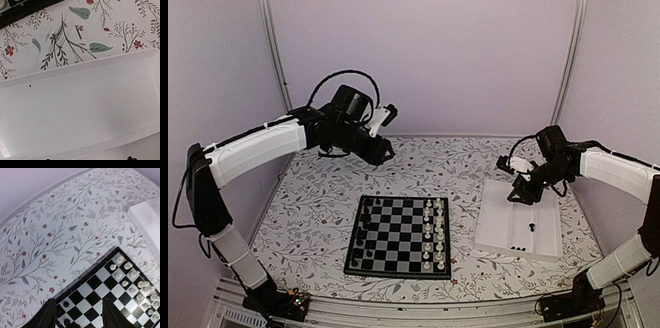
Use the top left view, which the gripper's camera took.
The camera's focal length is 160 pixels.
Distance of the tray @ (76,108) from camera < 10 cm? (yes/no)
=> no
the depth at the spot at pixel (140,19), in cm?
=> Looks like 23.4 cm.
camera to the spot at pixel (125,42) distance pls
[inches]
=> The spot at pixel (125,42) sits about 8.9 in away.
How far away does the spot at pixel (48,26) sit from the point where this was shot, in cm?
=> Somewhere near 21.8 cm.
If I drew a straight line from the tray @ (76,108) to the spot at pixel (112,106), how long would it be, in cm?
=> approx 4.7 cm
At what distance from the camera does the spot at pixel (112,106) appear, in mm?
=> 208 mm, roughly.
